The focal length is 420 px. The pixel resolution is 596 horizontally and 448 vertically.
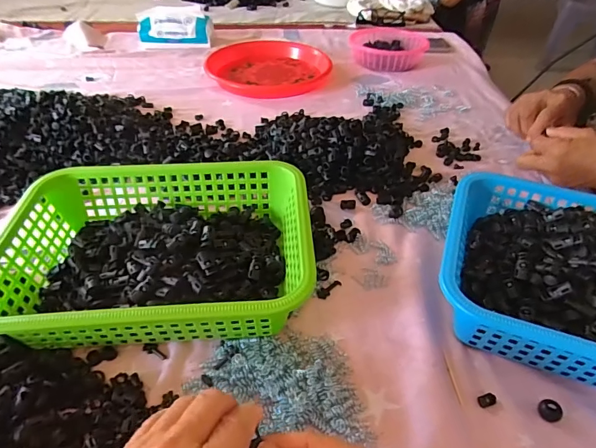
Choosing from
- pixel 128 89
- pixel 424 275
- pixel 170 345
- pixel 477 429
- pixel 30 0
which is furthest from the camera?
pixel 30 0

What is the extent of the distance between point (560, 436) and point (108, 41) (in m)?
1.10

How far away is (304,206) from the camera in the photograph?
43.1cm

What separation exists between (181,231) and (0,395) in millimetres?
201

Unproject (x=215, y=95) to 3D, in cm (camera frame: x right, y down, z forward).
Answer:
(-15.7, -24.6, 80.0)

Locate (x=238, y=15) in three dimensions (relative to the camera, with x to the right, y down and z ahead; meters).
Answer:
(-0.169, -0.594, 1.192)

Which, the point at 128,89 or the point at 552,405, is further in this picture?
the point at 128,89

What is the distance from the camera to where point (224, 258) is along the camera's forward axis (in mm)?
429

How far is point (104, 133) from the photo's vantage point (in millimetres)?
617

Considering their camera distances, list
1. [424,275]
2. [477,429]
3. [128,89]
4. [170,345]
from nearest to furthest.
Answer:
[477,429] → [170,345] → [424,275] → [128,89]

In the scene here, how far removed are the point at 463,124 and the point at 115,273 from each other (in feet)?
2.01

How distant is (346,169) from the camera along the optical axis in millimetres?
584

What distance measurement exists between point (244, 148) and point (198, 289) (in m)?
0.29

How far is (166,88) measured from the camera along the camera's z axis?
0.82 metres

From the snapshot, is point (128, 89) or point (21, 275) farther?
point (128, 89)

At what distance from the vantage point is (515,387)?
372 millimetres

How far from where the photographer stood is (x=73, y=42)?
977 mm

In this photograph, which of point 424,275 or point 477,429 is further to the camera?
point 424,275

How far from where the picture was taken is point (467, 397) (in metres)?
0.37

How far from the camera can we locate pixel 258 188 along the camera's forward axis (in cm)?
50.3

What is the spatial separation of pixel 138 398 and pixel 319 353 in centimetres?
16.2

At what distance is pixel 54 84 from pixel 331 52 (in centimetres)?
59.8

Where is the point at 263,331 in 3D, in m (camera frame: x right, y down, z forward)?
(-0.031, 0.099, 0.387)
